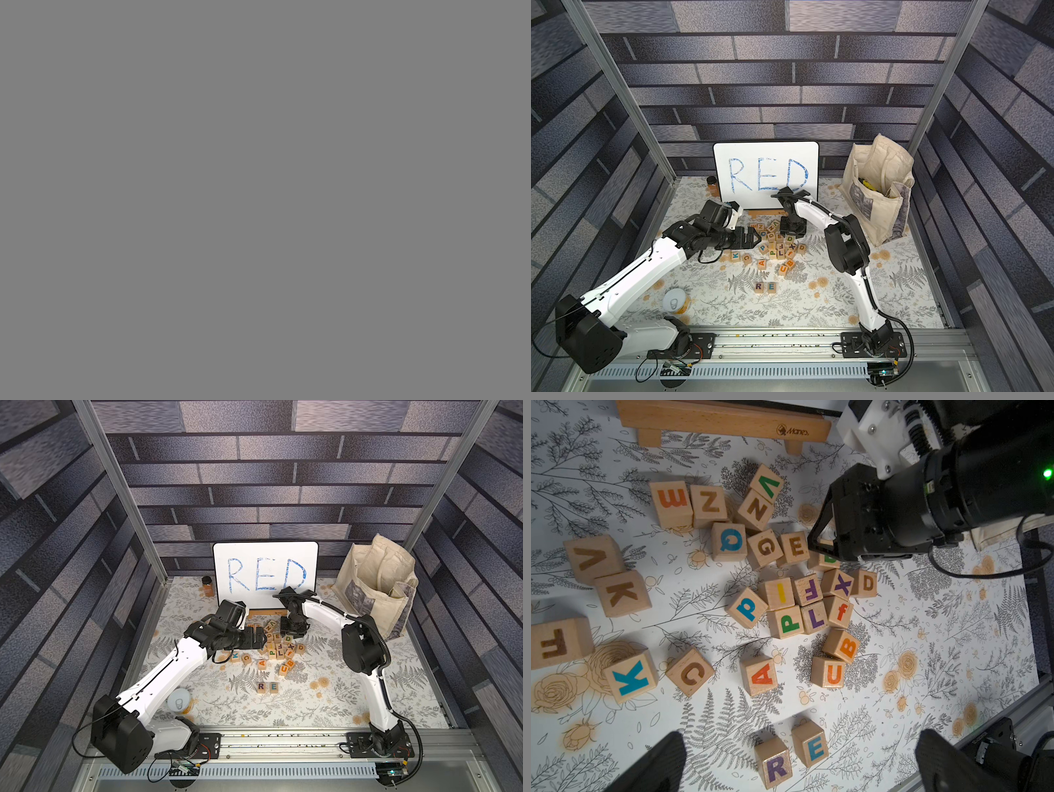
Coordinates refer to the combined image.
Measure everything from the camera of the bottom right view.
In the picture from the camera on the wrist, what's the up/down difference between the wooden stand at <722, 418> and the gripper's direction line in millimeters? The wooden stand at <722, 418> is 129 mm up.
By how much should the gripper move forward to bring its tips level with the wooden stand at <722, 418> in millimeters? Close to 192 mm.
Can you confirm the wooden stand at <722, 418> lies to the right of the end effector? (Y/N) N
